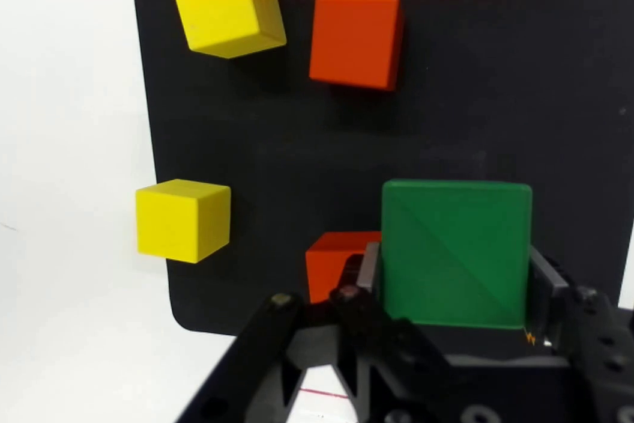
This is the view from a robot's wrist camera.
- Quick one: the yellow block at pixel 184,206 or the green cube at pixel 456,223, which is farther out from the camera?
- the yellow block
- To grasp the green cube at pixel 456,223, what opening width is needed (centimetres)?
- 5.1 centimeters
- I want to know how far the red block at pixel 357,24 is from the camera. Use centimetres.
- 25.5 centimeters
